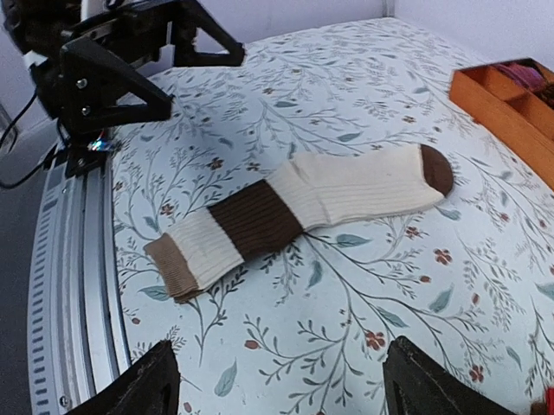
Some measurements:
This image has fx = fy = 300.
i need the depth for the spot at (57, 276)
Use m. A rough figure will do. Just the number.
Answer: 0.25
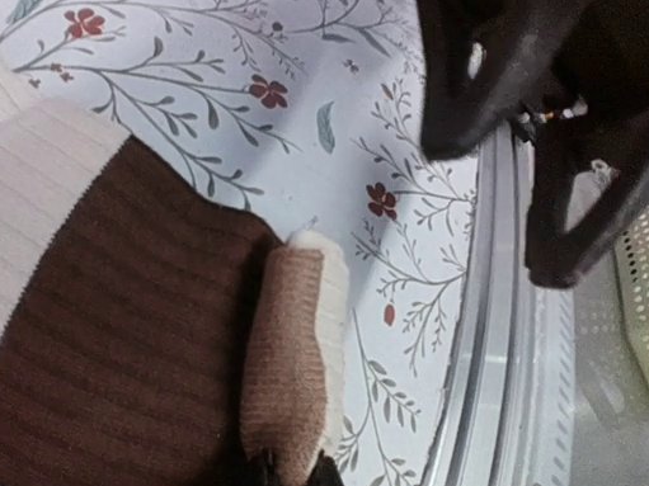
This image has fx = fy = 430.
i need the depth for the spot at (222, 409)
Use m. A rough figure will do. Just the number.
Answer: 0.09
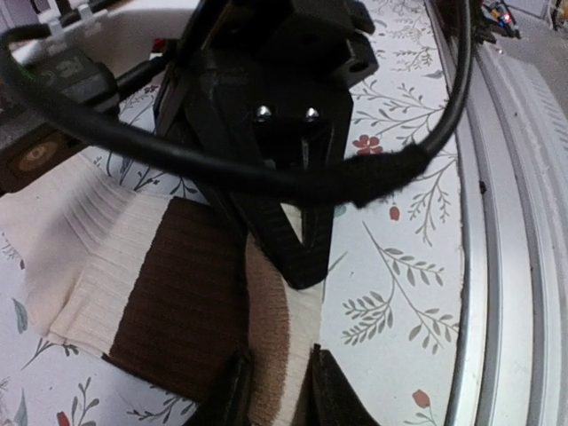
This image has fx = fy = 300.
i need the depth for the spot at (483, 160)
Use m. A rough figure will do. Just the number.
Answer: 0.16
